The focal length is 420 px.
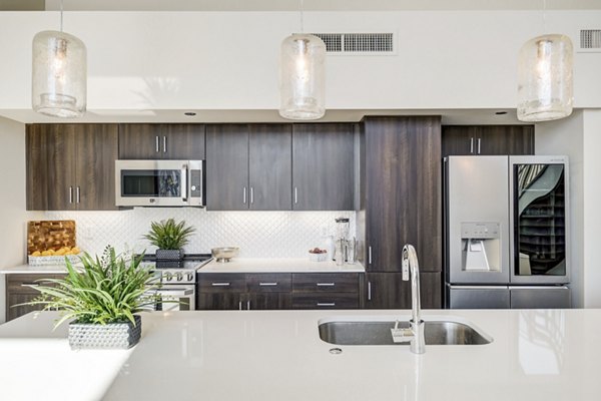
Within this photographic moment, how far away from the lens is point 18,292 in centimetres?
355

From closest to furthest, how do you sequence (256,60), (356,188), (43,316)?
(43,316)
(256,60)
(356,188)

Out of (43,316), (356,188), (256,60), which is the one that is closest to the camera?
(43,316)

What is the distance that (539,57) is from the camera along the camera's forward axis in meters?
1.73

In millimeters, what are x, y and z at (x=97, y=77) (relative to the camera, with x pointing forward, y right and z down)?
(3156, -1533, -927)

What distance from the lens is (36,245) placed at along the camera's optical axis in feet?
12.8

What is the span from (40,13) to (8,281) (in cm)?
219

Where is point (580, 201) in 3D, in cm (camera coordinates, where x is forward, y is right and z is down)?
(323, 216, 0)

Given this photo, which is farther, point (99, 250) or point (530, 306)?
point (99, 250)

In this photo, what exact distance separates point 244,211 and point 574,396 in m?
3.11

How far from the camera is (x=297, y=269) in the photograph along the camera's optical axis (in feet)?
11.7

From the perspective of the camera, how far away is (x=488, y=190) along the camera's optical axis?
330cm

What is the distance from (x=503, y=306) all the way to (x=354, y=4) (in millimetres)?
2774

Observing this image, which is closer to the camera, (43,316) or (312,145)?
(43,316)

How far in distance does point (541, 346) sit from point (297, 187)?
2.53 metres

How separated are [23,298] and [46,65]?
2.67 metres

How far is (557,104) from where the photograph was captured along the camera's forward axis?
1725 millimetres

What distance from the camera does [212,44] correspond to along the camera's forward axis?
318cm

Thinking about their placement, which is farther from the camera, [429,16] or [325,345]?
[429,16]

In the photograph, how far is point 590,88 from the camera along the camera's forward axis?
3.17 meters

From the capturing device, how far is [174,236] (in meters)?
4.04

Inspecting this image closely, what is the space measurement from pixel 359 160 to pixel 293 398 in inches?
105

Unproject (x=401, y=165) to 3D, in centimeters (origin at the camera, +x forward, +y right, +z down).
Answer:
(340, 82, -28)
